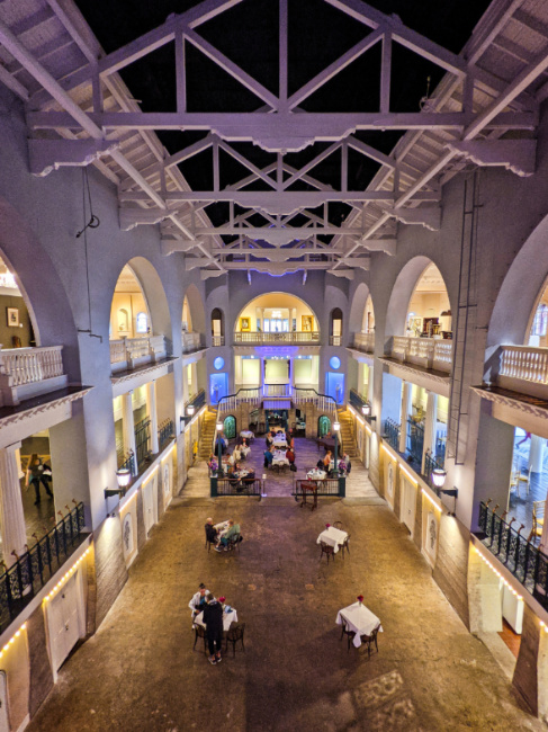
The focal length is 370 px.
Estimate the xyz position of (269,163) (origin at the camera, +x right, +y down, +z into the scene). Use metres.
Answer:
(-0.14, -6.45, 11.72)

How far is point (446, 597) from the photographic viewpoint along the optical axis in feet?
31.2

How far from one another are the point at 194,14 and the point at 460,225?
21.9ft

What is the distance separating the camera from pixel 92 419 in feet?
27.2

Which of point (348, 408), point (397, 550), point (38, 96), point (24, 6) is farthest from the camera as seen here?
point (348, 408)

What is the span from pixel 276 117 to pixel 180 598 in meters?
10.9

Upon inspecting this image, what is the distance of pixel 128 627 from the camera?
8586mm

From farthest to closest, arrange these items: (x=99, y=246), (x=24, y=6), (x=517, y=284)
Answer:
(x=99, y=246)
(x=517, y=284)
(x=24, y=6)

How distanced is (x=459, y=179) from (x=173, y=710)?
12.5m

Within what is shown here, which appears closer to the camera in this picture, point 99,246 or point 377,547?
point 99,246

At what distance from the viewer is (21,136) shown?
19.5ft

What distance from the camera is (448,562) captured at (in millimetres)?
9391

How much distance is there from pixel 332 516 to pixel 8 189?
13356 mm

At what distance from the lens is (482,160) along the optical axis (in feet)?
20.5

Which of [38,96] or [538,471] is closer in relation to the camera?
[38,96]

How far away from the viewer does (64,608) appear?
763cm

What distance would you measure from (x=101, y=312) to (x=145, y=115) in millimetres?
4684

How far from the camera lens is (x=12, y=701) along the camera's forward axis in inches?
242

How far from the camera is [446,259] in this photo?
31.0 ft

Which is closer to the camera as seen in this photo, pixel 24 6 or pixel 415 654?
pixel 24 6

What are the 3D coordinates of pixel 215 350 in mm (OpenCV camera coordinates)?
(-3684, -956, 23109)

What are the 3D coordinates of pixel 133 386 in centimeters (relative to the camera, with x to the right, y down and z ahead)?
(-412, 61, 1075)

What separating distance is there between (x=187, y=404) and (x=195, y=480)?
3748mm
